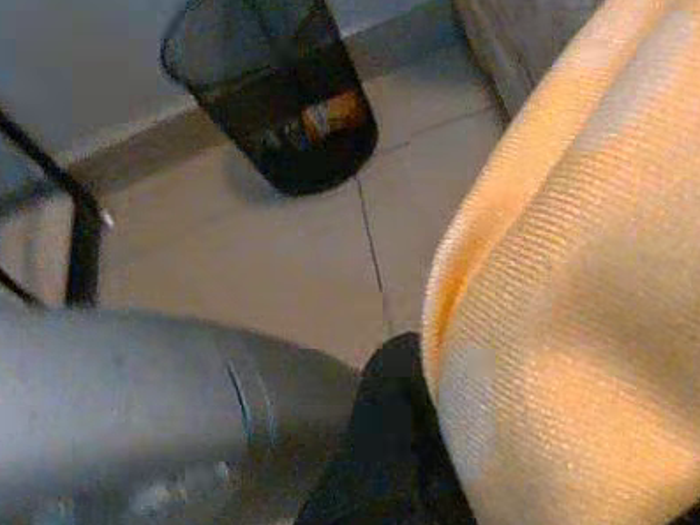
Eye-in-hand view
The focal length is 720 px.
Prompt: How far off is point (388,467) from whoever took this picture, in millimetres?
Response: 62

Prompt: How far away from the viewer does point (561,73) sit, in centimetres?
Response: 7.0

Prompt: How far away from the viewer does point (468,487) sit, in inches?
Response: 2.4

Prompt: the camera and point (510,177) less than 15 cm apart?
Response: yes

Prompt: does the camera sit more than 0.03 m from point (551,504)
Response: yes

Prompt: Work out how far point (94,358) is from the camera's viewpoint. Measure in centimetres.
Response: 25.8

